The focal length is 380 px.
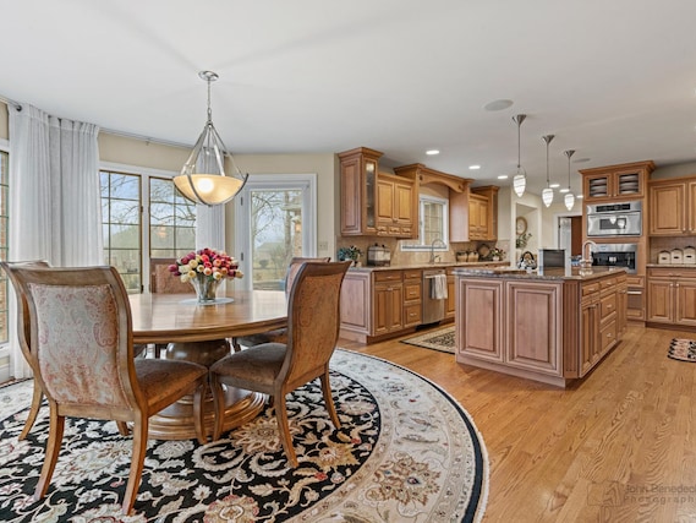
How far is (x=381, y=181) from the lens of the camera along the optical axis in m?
5.16

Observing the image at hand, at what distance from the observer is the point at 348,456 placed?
6.56 feet

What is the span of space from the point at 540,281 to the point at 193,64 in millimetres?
3067

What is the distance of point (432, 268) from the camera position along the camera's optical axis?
5259mm

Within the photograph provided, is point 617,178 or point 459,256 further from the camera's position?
point 459,256

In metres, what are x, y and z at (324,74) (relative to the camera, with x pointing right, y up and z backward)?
(-0.17, 1.37, -2.79)

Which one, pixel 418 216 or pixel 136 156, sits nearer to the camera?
pixel 136 156

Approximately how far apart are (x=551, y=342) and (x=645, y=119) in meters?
2.48

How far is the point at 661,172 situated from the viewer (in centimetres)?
593

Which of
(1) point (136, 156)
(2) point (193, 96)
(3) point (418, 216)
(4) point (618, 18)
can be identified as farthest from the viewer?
(3) point (418, 216)

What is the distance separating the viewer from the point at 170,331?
1.74 meters

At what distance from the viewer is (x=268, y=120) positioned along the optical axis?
3719mm

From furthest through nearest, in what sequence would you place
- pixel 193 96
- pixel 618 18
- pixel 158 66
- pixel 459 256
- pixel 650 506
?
pixel 459 256 > pixel 193 96 > pixel 158 66 > pixel 618 18 > pixel 650 506

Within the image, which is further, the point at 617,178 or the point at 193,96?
the point at 617,178

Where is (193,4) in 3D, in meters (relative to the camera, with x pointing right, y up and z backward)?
(-0.81, 1.35, -1.97)

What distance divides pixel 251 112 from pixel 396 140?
176 centimetres

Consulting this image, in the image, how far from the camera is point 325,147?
471 cm

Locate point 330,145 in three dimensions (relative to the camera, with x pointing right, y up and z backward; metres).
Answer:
(-0.21, 1.40, -4.61)

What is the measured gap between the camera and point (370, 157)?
4943mm

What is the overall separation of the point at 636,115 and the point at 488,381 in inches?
113

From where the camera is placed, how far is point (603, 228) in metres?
5.90

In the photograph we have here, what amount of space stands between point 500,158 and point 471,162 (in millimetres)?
394

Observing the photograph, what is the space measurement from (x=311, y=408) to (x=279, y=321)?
2.82ft
